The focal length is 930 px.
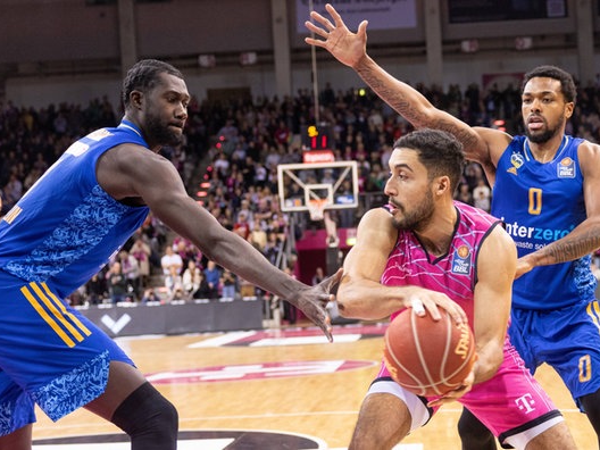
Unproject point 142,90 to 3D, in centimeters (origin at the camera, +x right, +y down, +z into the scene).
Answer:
(-67, -57, 398)

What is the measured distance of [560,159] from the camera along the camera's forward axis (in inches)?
199

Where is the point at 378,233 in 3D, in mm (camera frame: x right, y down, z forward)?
(340, 37, 3988)

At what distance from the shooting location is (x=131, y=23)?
32.0 meters

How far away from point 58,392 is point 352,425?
4644 mm

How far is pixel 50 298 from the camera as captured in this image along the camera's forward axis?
3.83m

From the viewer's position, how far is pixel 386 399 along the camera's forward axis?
3921 millimetres

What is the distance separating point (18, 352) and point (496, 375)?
2035mm

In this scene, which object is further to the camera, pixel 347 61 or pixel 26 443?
pixel 347 61

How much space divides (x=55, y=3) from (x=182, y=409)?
26.0m

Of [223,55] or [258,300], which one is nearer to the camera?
[258,300]

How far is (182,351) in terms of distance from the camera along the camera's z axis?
53.2 ft

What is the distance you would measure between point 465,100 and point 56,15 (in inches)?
568

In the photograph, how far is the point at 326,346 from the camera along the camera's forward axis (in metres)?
15.7

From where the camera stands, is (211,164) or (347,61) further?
(211,164)

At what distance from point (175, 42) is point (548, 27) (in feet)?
41.9

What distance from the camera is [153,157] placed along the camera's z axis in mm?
3648

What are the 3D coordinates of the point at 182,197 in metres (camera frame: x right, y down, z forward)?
(-0.45, -0.11, 3.59)

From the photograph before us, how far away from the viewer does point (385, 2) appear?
31.2m

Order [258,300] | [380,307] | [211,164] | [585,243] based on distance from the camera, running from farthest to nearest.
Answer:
[211,164], [258,300], [585,243], [380,307]

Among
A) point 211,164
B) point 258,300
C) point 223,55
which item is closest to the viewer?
point 258,300

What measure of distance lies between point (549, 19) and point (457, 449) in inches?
1061

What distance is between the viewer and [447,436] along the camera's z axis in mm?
7364
